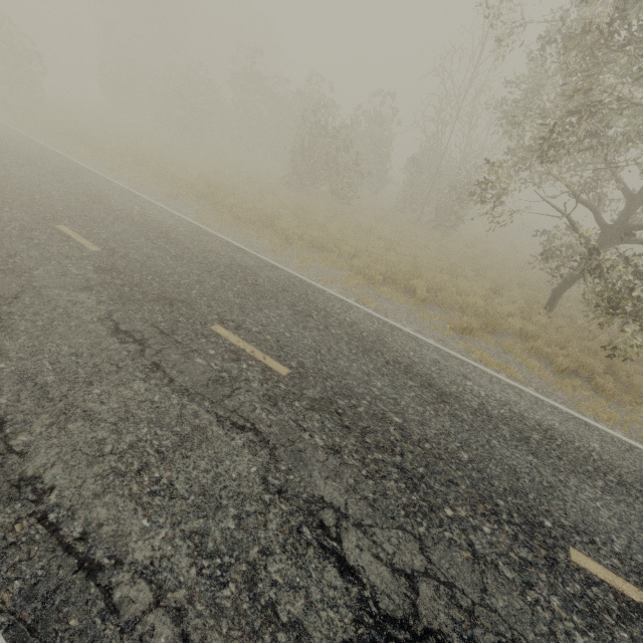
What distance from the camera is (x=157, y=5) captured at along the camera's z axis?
29.2m

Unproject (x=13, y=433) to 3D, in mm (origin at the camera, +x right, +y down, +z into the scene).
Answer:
(-3156, 1148, 3295)

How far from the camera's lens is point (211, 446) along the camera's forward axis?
3.69 meters

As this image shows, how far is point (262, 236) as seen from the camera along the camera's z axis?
11305 millimetres

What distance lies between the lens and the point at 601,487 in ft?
15.6

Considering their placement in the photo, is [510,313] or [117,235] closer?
[117,235]

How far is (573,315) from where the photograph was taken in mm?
11992

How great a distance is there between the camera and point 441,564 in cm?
323

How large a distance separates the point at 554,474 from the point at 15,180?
1412 centimetres

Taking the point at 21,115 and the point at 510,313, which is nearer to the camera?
the point at 510,313

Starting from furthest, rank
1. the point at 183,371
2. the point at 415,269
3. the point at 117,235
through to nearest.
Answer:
the point at 415,269
the point at 117,235
the point at 183,371

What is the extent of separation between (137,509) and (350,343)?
4272 millimetres

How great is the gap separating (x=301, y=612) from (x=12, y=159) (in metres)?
14.8

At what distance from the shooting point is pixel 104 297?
217 inches

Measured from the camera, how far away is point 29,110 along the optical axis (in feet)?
58.6

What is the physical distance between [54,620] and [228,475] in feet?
5.08

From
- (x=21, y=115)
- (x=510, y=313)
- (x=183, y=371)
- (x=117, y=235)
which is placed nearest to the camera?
(x=183, y=371)

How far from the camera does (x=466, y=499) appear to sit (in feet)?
12.9

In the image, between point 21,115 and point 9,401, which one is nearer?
point 9,401

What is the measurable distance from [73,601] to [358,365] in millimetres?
4388

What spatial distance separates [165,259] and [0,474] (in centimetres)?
517

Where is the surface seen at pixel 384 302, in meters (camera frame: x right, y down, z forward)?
(1.78, -0.53, 9.13)

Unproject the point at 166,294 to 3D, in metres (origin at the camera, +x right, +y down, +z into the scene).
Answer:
(-2.92, -0.50, 6.05)
